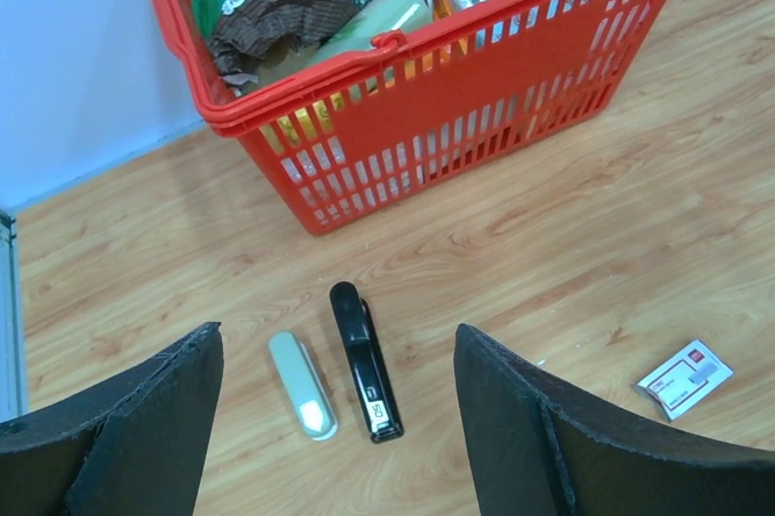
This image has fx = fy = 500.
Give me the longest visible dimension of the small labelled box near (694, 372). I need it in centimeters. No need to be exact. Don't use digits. Seven centimetres.
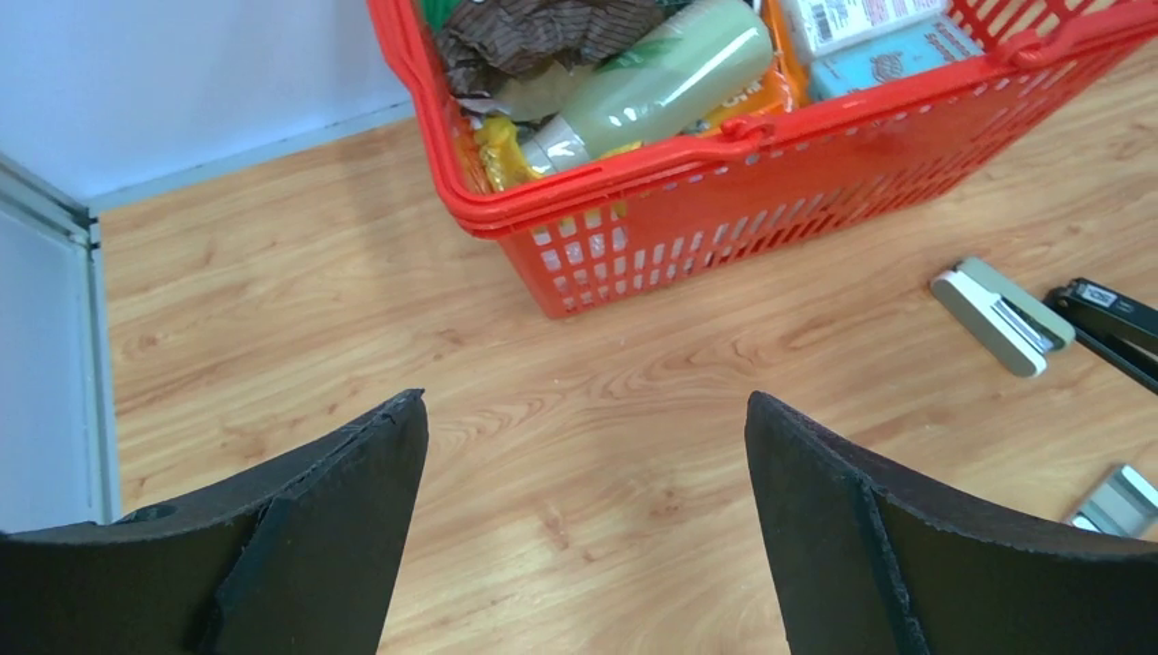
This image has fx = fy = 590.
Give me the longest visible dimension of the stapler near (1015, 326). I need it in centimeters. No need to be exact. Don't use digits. Nine centimetres.
